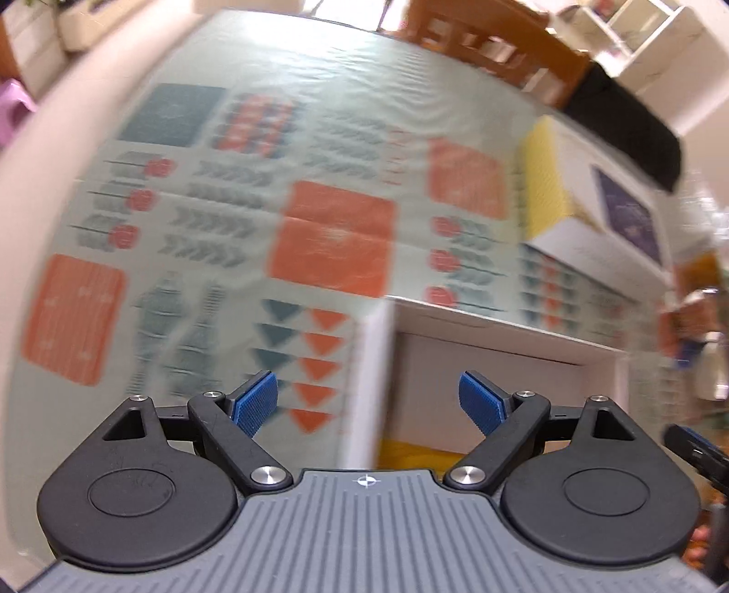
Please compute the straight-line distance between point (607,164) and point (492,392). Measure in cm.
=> 45.3 centimeters
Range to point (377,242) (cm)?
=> 30.4 centimeters
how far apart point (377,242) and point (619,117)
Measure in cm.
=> 74.0 centimeters
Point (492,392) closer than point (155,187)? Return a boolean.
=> True
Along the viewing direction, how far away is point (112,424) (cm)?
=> 7.0 centimeters
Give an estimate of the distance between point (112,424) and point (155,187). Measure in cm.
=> 26.6 centimeters
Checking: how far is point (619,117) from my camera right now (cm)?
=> 55.0 centimeters
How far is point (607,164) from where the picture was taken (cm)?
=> 36.7 centimeters
